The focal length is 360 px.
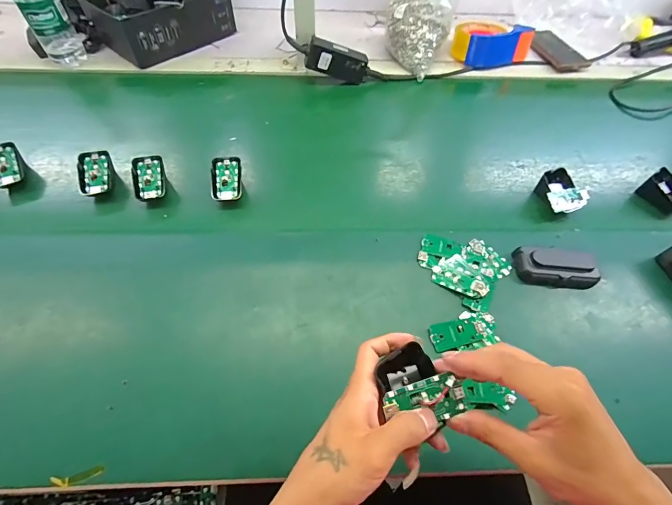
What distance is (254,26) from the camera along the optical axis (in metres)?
0.840

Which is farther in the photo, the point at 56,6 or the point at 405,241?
the point at 56,6

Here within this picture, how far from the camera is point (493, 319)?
0.458 metres

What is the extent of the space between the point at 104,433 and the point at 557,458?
413 millimetres

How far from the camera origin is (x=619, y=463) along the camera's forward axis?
8.92 inches

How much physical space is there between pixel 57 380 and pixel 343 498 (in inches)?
13.98

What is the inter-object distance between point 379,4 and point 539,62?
46.7cm

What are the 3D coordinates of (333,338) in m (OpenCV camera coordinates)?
(-0.003, 0.104, 0.439)

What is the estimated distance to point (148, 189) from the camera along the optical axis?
0.535 m

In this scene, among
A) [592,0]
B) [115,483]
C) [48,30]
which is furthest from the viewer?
[592,0]

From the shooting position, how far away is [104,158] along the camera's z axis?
551 mm

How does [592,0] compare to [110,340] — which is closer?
[110,340]

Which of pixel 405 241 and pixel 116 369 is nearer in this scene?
pixel 116 369

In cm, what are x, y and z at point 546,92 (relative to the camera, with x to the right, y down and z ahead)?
(46.8, -35.4, 81.1)

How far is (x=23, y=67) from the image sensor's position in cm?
74.8

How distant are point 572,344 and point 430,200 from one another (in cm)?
55.5

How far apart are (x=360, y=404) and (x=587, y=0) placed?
1.139 metres

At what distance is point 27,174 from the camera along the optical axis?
57.3 centimetres

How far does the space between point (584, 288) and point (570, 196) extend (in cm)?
15.3

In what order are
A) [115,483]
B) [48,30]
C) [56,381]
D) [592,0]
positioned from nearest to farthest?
[115,483]
[56,381]
[48,30]
[592,0]

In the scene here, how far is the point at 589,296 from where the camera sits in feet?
1.602

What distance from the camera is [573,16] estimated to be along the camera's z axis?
86.5 cm

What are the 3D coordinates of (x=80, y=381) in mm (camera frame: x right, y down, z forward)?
(-282, 143, 403)
